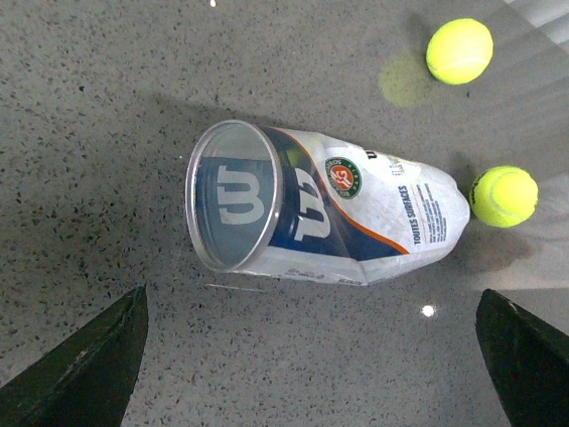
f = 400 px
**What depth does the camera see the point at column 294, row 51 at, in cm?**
31.7 centimetres

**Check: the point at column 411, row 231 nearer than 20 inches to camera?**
Yep

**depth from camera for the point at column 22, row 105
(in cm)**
17.8 centimetres

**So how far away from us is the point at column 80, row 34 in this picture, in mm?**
203 millimetres

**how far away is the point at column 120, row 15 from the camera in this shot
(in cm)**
22.1 centimetres

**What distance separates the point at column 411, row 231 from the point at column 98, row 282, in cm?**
18.7 centimetres

